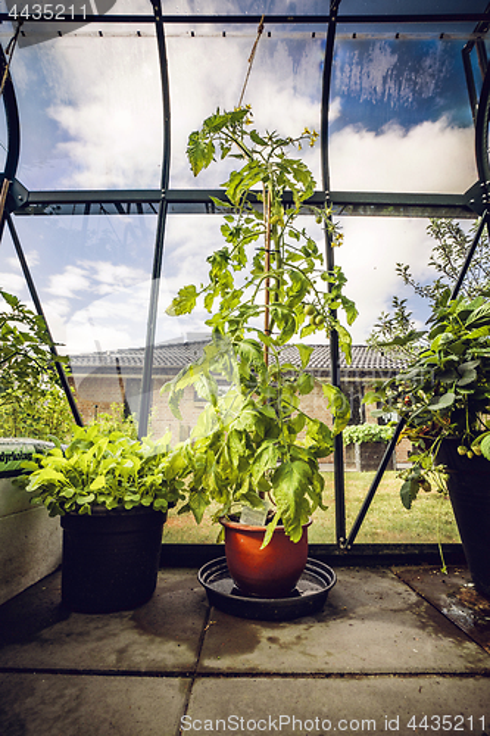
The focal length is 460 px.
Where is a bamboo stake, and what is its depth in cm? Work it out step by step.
Location: (267, 268)
Edge pixels: (264, 184), (267, 364)
Size in pixels = √((267 − 264)² + (364 − 184)²) = 180 px
Physical size ≈ 55.0 cm
Depth = focal length × physical size ÷ size in pixels = 460 × 55.0 ÷ 180 = 140.6 cm
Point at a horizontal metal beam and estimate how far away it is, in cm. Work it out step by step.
Location: (203, 203)
Edge pixels: (22, 203), (473, 208)
Size in pixels = √((473 − 22)² + (208 − 203)²) = 451 px
Physical size ≈ 167.8 cm
Depth = focal length × physical size ÷ size in pixels = 460 × 167.8 ÷ 451 = 171.1 cm
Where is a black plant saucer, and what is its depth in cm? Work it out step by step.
Location: (268, 607)
Edge pixels: (206, 592), (327, 593)
Size in pixels = √((327 − 206)² + (593 − 592)²) = 121 px
Physical size ≈ 30.7 cm
Depth = focal length × physical size ÷ size in pixels = 460 × 30.7 ÷ 121 = 116.7 cm
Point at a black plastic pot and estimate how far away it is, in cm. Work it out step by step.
Location: (111, 558)
Edge pixels: (72, 610), (149, 510)
Size in pixels = √((149 − 72)² + (610 − 510)²) = 126 px
Physical size ≈ 31.8 cm
Depth = focal length × physical size ÷ size in pixels = 460 × 31.8 ÷ 126 = 116.1 cm
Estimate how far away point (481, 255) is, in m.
1.600
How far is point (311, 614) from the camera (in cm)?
117.0
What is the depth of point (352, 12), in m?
1.631
